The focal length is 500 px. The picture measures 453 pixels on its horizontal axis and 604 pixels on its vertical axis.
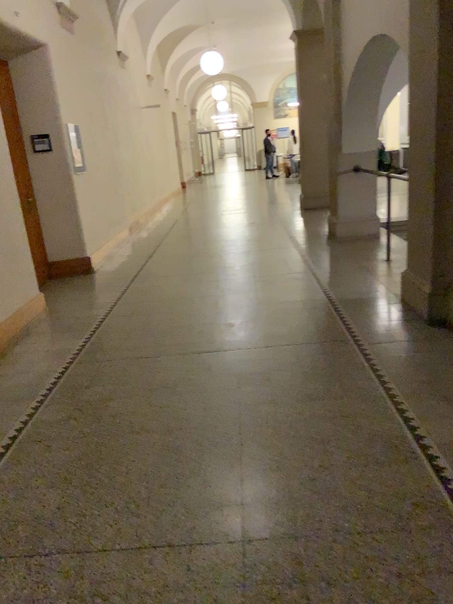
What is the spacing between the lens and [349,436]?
2.43 meters

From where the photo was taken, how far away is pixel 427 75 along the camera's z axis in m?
3.44

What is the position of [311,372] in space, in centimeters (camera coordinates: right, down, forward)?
(54, 48, 312)

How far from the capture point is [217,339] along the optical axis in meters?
3.80

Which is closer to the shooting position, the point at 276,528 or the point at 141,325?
the point at 276,528

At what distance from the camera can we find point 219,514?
200 cm

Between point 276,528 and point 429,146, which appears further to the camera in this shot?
point 429,146

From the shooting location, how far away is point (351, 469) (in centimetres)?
219

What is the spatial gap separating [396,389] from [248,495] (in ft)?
3.83

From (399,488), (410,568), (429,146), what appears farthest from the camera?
(429,146)

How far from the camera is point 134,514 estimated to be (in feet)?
6.74

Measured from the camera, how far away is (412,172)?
12.2 ft

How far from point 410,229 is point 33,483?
3114 millimetres

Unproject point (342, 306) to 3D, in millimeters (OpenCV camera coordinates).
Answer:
(983, 96, 4211)

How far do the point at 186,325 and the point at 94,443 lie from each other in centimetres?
169

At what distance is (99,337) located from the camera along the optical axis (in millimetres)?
4082

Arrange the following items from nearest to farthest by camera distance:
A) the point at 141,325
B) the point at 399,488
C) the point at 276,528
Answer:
the point at 276,528
the point at 399,488
the point at 141,325

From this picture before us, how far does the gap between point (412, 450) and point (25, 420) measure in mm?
2094

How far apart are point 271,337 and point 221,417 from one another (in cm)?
115

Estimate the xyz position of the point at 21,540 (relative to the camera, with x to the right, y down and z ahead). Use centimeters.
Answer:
(-80, 97, 197)

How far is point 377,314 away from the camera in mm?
3984

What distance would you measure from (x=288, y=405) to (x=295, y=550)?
40.3 inches
